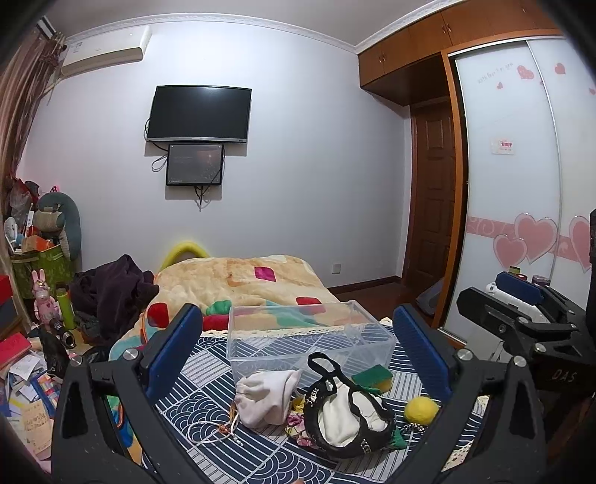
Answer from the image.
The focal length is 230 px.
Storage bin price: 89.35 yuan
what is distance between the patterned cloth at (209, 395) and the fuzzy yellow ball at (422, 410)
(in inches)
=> 11.4 inches
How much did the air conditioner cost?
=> The photo can't tell us that.
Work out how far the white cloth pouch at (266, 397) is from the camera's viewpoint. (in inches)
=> 8.4 inches
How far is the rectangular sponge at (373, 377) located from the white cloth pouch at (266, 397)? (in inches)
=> 6.3 inches
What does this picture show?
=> It shows a bedroom with robot grippers in front of a clear plastic bin and some small items on a patterned cloth, with a bed and a wall-mounted screen behind.
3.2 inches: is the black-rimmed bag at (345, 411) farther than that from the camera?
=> yes
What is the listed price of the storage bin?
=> 89.35 yuan
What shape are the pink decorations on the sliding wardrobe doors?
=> Mostly hearts.
